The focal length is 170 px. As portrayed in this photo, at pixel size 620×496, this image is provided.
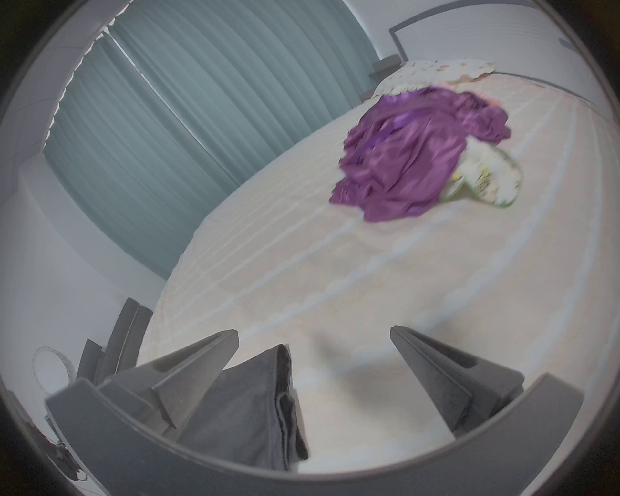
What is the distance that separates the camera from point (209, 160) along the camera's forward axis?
3.904ft

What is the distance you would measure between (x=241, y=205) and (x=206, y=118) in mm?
1043

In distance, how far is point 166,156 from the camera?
3.446 feet

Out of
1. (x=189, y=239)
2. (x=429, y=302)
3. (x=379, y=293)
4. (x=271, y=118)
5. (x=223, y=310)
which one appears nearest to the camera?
(x=429, y=302)

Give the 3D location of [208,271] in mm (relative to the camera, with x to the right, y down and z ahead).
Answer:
(-276, 63, 414)

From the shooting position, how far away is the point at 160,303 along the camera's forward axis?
0.554m

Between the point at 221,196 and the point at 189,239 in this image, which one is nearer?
the point at 221,196

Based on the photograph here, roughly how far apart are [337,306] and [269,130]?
1475 mm

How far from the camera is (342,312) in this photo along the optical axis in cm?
15.5

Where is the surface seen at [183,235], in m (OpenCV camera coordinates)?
(-1.335, -0.142, 1.525)

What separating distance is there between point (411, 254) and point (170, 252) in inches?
87.29

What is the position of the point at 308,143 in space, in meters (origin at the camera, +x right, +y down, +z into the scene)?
(-0.004, -0.546, 0.785)

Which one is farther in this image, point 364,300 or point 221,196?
point 221,196

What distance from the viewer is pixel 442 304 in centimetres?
10.9

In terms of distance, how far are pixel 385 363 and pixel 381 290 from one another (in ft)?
0.211

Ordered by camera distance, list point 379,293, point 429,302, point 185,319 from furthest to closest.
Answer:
1. point 185,319
2. point 379,293
3. point 429,302

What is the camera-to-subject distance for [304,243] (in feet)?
0.839

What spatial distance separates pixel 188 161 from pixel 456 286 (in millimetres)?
1734

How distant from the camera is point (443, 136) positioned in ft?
0.409

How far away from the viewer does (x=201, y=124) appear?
1.001 metres

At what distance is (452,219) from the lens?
14.3 cm

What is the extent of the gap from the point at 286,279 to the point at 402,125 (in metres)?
0.248

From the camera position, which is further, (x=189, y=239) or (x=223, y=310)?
(x=189, y=239)
